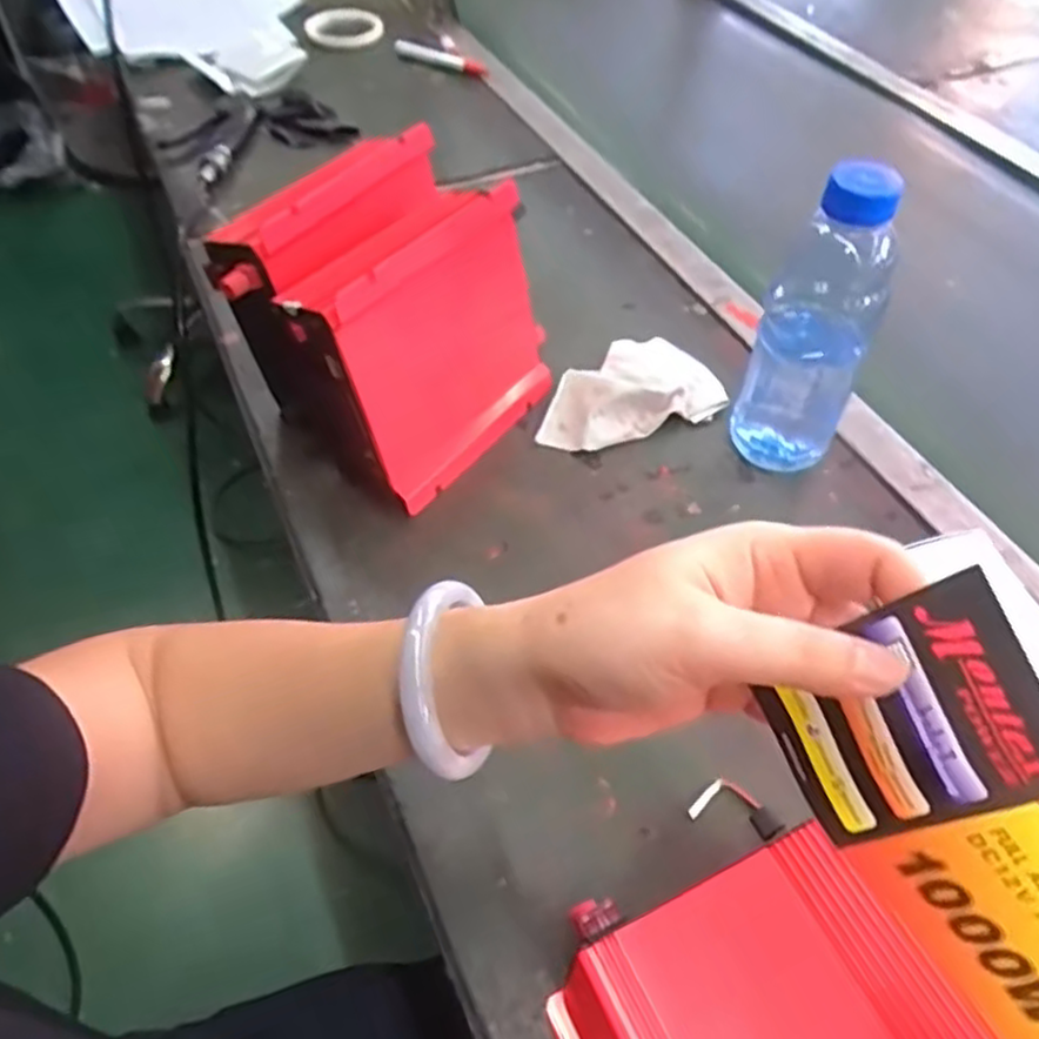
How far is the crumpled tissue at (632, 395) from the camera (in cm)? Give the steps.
Edges: (535, 438), (723, 385)
Actual size ≈ 15.6 cm
Size in pixels = √((723 - 535)² + (438 - 385)²) = 195 px
Focal length ≈ 830 px
Depth = focal length × actual size / size in pixels = 830 × 15.6 / 195 = 66.4 cm
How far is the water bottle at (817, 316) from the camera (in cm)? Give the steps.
Edges: (882, 162), (757, 467)
Actual size ≈ 21.8 cm
Size in pixels = √((882 - 757)² + (467 - 162)²) = 330 px
Depth = focal length × actual size / size in pixels = 830 × 21.8 / 330 = 54.8 cm
